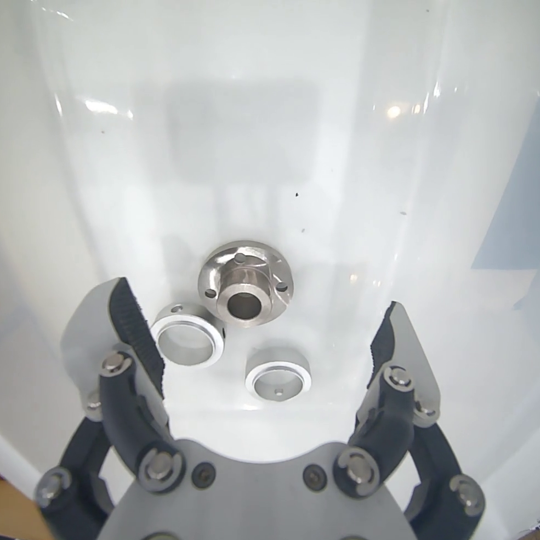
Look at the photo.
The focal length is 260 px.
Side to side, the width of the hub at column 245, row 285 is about 6 centimetres.
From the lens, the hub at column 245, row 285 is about 13 centimetres away.
